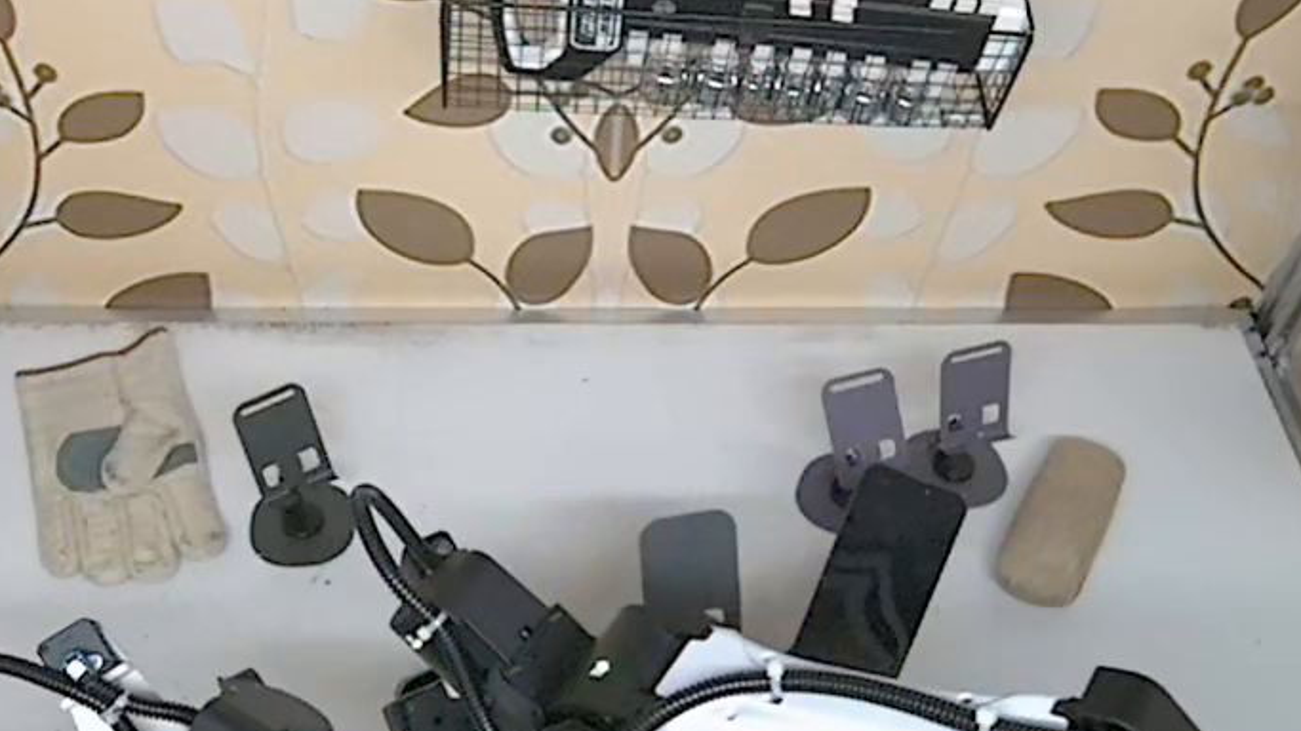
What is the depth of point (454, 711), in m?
0.711
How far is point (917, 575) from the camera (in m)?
0.914
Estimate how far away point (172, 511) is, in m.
1.085
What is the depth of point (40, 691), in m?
0.699
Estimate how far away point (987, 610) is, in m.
1.052
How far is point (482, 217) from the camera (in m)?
1.185
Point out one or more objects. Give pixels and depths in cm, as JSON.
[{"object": "beige work glove", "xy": [113, 442], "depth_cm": 112.5}]
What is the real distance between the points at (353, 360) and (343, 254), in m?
0.092
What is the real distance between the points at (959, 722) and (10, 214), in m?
0.938
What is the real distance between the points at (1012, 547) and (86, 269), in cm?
80.6
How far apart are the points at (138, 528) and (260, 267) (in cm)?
28.0
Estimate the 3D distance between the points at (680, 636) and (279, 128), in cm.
63.4
